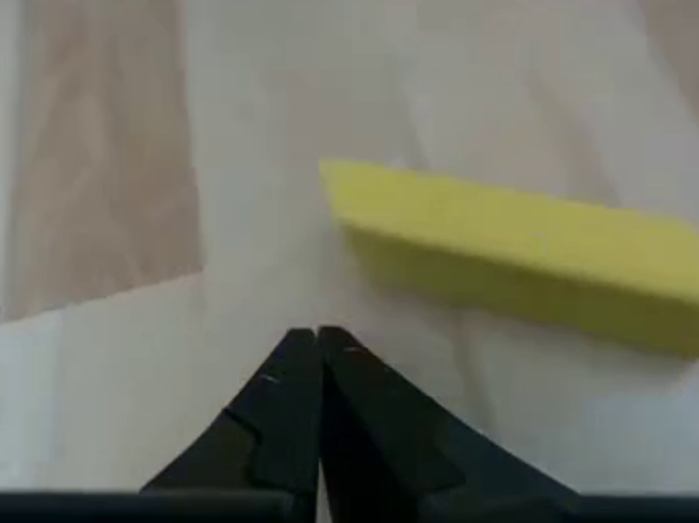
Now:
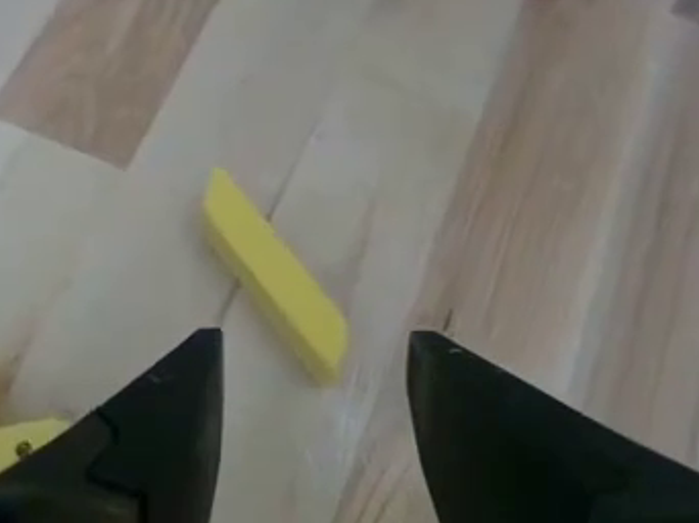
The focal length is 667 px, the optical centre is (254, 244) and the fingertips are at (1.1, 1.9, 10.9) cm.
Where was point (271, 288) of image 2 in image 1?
[520, 255]
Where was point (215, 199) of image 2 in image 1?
[350, 197]
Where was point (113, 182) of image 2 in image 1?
[200, 288]
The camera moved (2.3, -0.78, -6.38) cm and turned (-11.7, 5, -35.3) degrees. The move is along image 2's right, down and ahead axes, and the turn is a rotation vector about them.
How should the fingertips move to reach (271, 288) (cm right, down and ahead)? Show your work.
Match in image 1: (520, 255)
Lens distortion: small
Without the rotation = (520, 255) rotated by (11.7, -5, 35.3) degrees = (444, 258)
Shift in x = 444 − 271 = 173 px
Pixels from centre = 444 − 254 = 190 px
Depth = (focal length × move right − pixels from centre × move ahead) / shift = (667 × 2.3 − 190 × (-6.38)) / 173 = (1534.1 − (-1212.2)) / 173 = 2746.3 / 173 = 15.9 cm
Right of the camera = (x − centre x) × depth / focal length = (271 − 254) × 15.9 / 667 = 0.4 cm
Down from the camera = (y − centre y) × depth / focal length = (288 − 244) × 15.9 / 667 = 1.0 cm
From the fingertips = (right, down, depth) − fingertips = (0.4, 1.0, 15.9) − (1.1, 1.9, 10.9) = (-0.7, -0.9, 5.0) cm
If I closed now, would that point be between the fingertips? no
